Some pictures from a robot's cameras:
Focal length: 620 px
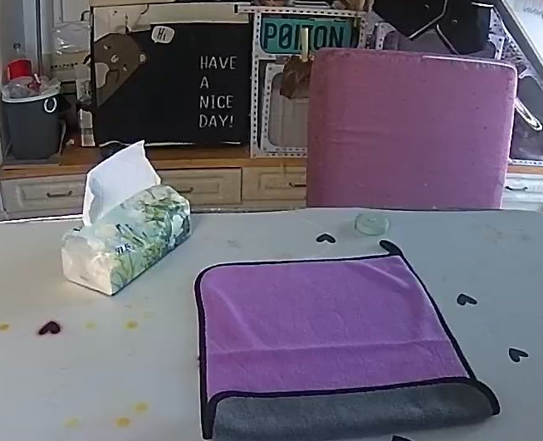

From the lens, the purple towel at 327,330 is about 27.1 inches away.
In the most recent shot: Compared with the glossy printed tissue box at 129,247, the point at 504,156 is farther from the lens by 57.5 inches.
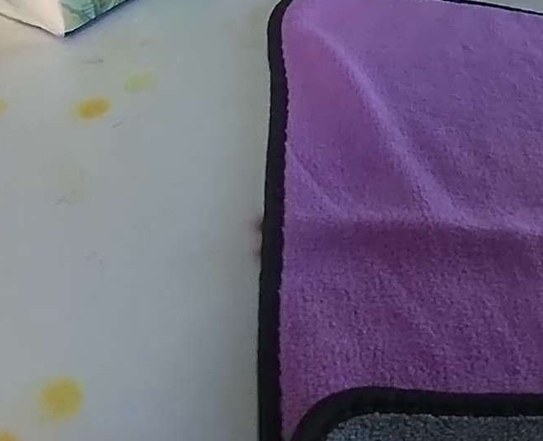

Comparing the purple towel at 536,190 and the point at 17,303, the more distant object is the purple towel at 536,190.
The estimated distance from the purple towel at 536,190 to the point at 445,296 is 2.8 inches.
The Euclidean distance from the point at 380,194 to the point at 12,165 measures 5.8 inches.
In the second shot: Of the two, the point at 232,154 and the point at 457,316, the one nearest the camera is the point at 457,316.
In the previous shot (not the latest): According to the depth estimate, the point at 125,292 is 29.6 inches from the camera.
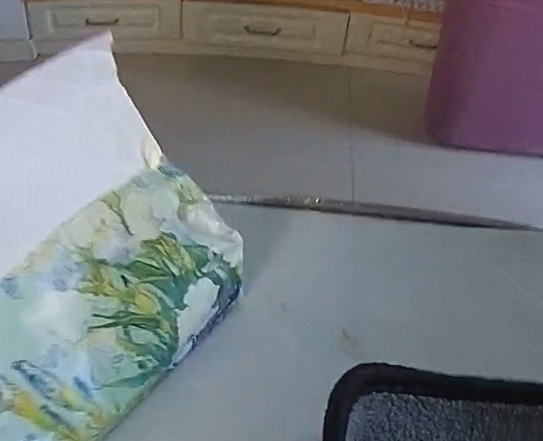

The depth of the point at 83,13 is 68.5 inches.
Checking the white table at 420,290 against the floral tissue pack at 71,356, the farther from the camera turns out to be the white table.
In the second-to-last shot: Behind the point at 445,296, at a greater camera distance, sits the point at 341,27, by 4.0 inches.
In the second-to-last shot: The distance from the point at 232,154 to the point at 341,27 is 4.1 inches.
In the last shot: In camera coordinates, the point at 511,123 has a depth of 61.1 inches.
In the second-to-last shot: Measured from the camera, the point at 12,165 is 9.5 inches away.
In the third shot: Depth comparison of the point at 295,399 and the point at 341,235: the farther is the point at 341,235.
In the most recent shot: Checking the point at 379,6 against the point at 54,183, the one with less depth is the point at 54,183.
